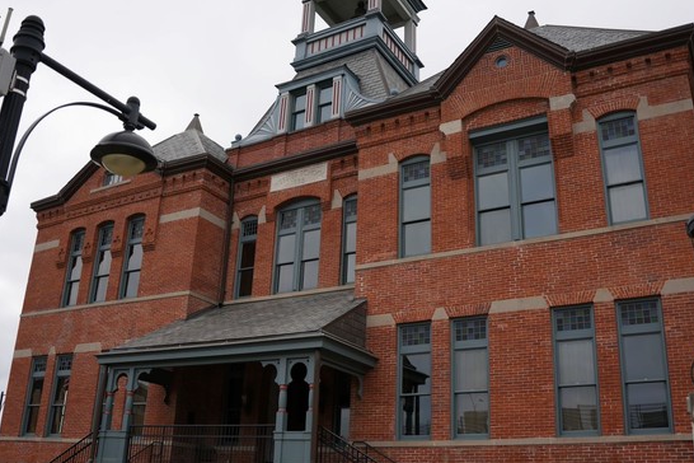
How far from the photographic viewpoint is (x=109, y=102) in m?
7.66

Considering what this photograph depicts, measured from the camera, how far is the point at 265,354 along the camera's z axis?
54.1 ft

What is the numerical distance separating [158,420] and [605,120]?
46.5 ft

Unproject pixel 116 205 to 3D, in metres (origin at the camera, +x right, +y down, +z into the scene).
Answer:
(-7.86, -0.89, 24.68)

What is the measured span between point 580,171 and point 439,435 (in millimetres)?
6650

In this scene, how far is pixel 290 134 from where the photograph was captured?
2355 cm

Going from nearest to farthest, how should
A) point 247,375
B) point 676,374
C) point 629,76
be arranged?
1. point 676,374
2. point 629,76
3. point 247,375

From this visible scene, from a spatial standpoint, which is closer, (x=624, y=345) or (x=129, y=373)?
(x=624, y=345)

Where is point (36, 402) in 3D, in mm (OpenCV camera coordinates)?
(-10313, 5674, 23984)

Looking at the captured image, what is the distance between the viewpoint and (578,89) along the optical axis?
1684 centimetres

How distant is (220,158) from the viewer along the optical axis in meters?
24.8

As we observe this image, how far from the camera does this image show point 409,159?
62.3ft

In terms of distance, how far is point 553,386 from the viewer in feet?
48.9

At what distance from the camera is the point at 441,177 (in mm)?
18113

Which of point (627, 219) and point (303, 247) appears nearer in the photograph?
point (627, 219)

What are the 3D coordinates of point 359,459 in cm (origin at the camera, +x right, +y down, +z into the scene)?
(26, 488, 1550)

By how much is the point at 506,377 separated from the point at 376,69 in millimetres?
12949

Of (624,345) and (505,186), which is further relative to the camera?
(505,186)

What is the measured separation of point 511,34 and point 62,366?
17386 mm

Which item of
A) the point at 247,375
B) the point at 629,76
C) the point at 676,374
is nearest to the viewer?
the point at 676,374

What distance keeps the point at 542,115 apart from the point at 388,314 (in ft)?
19.5

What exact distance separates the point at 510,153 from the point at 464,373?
17.7ft

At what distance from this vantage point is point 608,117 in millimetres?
16418
